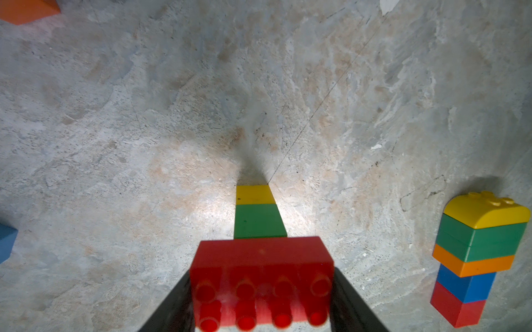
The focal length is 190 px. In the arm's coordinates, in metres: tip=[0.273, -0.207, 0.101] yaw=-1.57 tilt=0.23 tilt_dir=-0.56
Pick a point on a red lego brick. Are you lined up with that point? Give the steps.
Red lego brick: pixel (259, 280)
Where the gripper would land: (262, 275)
Error right in the picture ≈ -0.003 m
Error up in the picture ≈ 0.008 m (measured in the arm's xy plane; from this camera angle, the point appears below the landing spot)
Picture right, in the arm's axes = (cos(yaw), sin(yaw)) = (cos(-1.57), sin(-1.57)) = (0.001, -1.000)
Picture up, in the arm's axes = (-sin(yaw), cos(yaw)) = (1.000, 0.001)
Move = error right × picture right + error up × picture up = -0.003 × (0.001, -1.000) + 0.008 × (1.000, 0.001) = (0.008, 0.003) m
New position = tip + move = (0.273, -0.207) + (0.008, 0.003) = (0.281, -0.204) m
Distance to move = √(0.008² + 0.003²) = 0.009 m
Lined up (within 0.02 m)? 0.009 < 0.02, so yes
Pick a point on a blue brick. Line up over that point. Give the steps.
Blue brick: pixel (470, 288)
Where the gripper would land: (262, 275)
Error right in the picture ≈ 0.246 m
Error up in the picture ≈ -0.107 m
Picture right, in the arm's axes = (cos(yaw), sin(yaw)) = (cos(-1.57), sin(-1.57)) = (0.001, -1.000)
Picture up, in the arm's axes = (-sin(yaw), cos(yaw)) = (1.000, 0.001)
Move = error right × picture right + error up × picture up = 0.246 × (0.001, -1.000) + (-0.107) × (1.000, 0.001) = (-0.107, -0.246) m
New position = tip + move = (0.273, -0.207) + (-0.107, -0.246) = (0.166, -0.453) m
Distance to move = √((-0.107)² + (-0.246)²) = 0.268 m
Lined up to begin with (within 0.02 m)? 0.268 ≥ 0.02, so no
